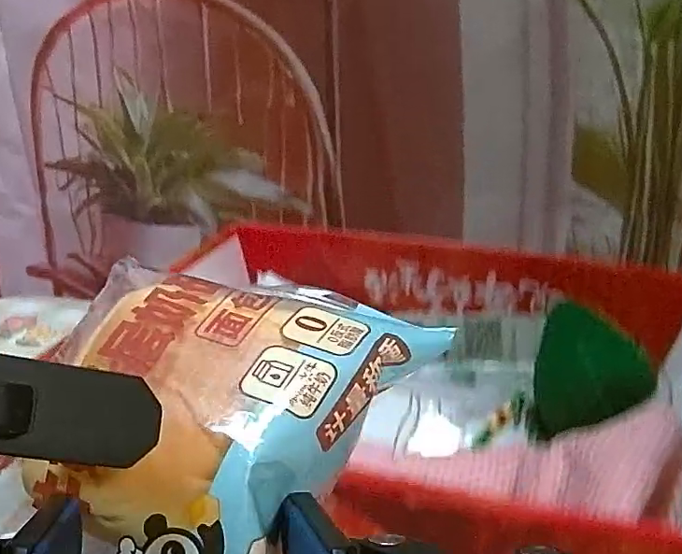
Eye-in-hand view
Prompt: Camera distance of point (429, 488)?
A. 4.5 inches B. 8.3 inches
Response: B.

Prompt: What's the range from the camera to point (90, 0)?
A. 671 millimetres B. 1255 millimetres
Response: A.

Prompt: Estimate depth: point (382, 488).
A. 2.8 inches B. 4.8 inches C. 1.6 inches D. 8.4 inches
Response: D.

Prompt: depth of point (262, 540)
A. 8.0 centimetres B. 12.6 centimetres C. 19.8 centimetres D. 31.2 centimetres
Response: B.

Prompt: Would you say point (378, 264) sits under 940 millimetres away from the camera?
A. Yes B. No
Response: A.

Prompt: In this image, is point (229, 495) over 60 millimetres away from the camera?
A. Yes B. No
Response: A.

